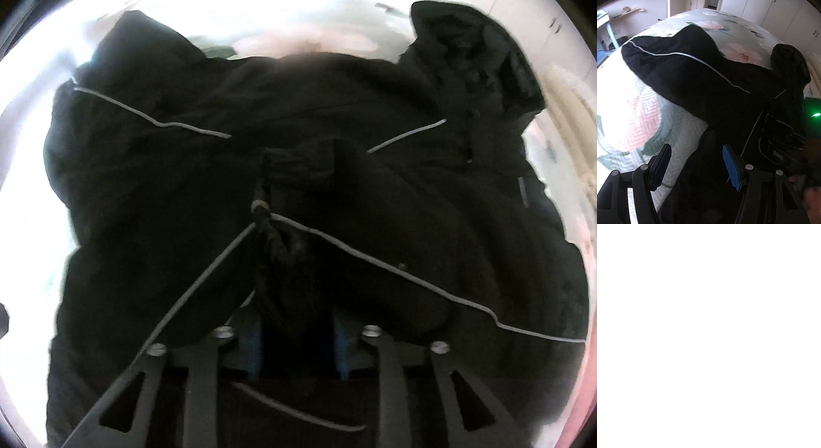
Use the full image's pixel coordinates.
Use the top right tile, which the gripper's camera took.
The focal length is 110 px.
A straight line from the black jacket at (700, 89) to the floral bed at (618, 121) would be 20.3 cm long.
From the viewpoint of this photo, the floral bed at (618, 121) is 18.2 cm away.
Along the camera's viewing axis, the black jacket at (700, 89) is 22.8 cm out.
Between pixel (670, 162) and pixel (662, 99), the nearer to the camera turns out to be pixel (670, 162).
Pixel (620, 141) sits 16.6 cm from the camera.
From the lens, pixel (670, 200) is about 13.8 cm away.
